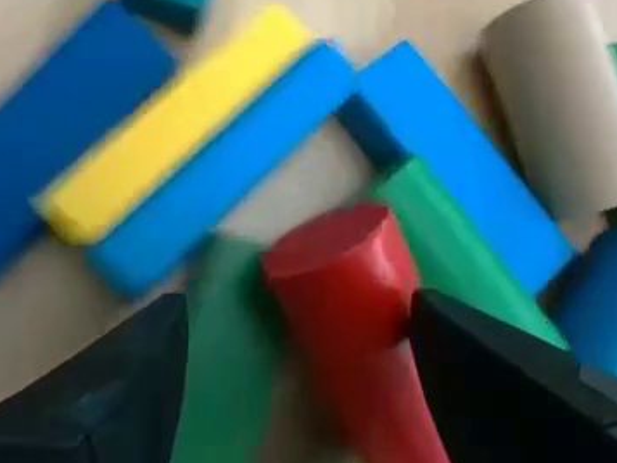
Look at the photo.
Please estimate how far the red cylinder at pixel (337, 265) lies from the yellow bar at pixel (123, 170). ~5.0 cm
For a two-finger grasp, how wide is the yellow bar at pixel (123, 170)? ~1.6 cm
What's the biggest dimension of the yellow bar at pixel (123, 170)? ~7.6 cm
